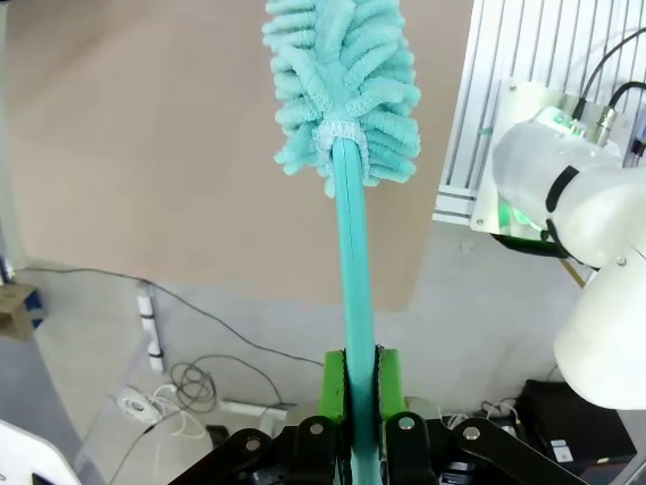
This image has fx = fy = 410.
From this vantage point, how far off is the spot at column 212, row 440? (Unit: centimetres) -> 202.7 centimetres, roughly.
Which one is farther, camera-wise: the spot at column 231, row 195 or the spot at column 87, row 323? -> The spot at column 87, row 323, by depth.
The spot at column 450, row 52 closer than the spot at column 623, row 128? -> yep
